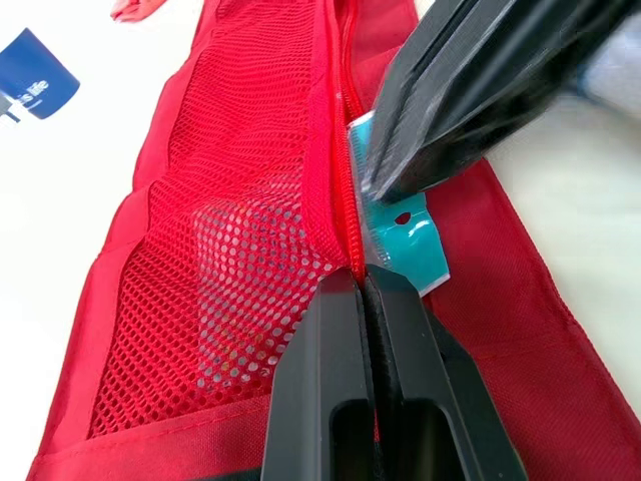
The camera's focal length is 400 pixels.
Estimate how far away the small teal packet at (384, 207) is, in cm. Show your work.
True size ≈ 1.8 cm
Edges: (361, 216), (424, 194)
Size in pixels = √((424 - 361)² + (216 - 194)²) = 67 px
Depth = focal length · true size / size in pixels = 400 · 1.8 / 67 = 10.7 cm
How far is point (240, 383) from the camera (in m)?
0.105
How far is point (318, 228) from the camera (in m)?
0.110
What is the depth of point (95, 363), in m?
0.139
